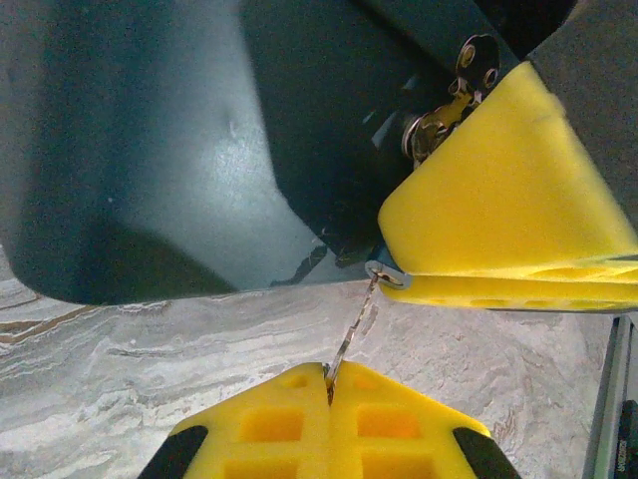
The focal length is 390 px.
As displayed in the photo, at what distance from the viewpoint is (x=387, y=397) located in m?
0.073

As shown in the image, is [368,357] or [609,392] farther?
[609,392]

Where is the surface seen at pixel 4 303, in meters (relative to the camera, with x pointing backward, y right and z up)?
(-0.126, -0.104, -0.021)

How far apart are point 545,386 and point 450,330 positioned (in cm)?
12.8

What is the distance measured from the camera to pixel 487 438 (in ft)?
0.197

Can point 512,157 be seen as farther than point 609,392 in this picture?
No

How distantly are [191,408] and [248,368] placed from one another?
0.095 ft

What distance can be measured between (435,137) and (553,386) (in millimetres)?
338

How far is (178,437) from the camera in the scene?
6.1 centimetres

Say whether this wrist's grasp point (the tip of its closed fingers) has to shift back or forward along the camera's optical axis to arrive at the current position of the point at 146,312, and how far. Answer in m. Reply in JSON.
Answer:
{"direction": "forward", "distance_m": 0.060}

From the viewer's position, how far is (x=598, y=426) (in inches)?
14.30

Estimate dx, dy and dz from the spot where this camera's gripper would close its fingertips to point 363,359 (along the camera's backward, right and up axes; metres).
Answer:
(-0.121, 0.020, -0.030)

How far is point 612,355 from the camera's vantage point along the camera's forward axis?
1.564 ft

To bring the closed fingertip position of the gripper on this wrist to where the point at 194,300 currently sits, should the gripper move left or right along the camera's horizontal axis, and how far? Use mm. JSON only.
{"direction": "left", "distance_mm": 57}

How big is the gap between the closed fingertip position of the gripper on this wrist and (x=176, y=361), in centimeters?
8.4

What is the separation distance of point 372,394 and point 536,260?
0.038 metres

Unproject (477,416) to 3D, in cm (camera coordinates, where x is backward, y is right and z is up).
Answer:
(-25.5, 10.1, -11.6)

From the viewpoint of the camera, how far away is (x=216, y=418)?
6.6 cm

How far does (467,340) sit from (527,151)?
252mm

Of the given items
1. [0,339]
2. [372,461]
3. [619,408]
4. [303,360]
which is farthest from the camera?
[619,408]

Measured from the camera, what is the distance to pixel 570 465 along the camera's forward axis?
30.2 centimetres

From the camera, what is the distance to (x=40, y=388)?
12.2cm

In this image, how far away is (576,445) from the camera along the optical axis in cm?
32.1

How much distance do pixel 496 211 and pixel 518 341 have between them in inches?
12.49

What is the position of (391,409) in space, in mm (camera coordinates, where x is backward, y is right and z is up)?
(-70, 12, -31)

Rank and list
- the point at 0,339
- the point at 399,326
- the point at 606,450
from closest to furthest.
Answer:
the point at 0,339, the point at 399,326, the point at 606,450
